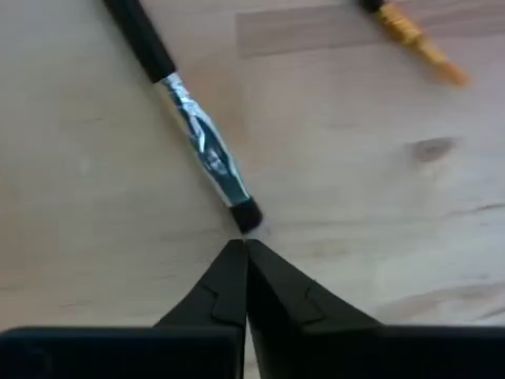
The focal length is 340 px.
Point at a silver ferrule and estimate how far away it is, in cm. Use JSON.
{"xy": [208, 146], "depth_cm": 9.6}
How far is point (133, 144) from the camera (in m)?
0.09
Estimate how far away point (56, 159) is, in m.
0.09
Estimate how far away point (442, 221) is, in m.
0.13
